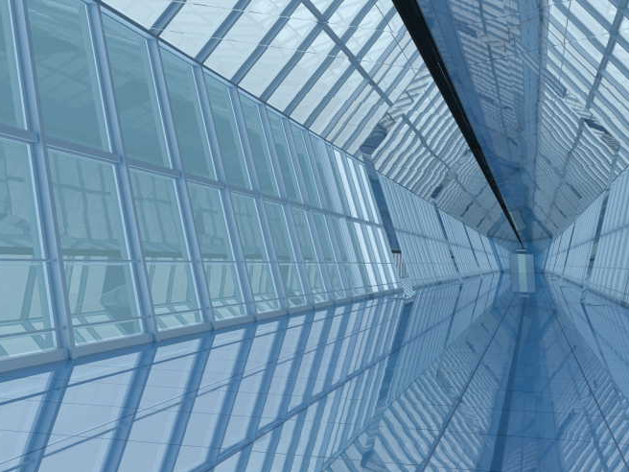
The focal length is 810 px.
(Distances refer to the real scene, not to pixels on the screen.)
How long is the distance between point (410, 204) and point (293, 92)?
26.5 metres

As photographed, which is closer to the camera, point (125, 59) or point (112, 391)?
point (112, 391)

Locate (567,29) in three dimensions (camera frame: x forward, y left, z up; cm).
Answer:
(1019, -326, 258)

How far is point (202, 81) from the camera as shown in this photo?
15.1 metres

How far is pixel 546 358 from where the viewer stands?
32.6 ft

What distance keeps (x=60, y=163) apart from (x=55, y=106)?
337 cm

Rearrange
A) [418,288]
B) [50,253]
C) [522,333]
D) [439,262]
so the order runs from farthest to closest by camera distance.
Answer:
[439,262] > [418,288] > [522,333] > [50,253]

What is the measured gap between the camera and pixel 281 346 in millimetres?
10506

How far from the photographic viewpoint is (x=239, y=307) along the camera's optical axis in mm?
31229

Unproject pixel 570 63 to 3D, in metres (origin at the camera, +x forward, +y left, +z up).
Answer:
(12.19, -3.90, 2.55)

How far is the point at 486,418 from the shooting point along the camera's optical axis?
6103 mm

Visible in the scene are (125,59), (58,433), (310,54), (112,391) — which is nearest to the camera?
(58,433)

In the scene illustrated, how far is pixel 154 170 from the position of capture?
12.0m

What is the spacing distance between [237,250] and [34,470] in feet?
34.2

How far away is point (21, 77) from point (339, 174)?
16551 mm

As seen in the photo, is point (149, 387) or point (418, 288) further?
point (418, 288)

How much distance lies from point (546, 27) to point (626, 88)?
19.2 feet

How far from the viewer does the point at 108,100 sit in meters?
11.1

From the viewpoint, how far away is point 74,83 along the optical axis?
3968 cm

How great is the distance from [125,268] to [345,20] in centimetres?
2661

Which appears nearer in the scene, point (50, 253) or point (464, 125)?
point (50, 253)

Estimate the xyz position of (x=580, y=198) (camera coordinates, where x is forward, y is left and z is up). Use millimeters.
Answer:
(42742, -13524, 1991)

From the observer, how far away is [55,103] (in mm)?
39995
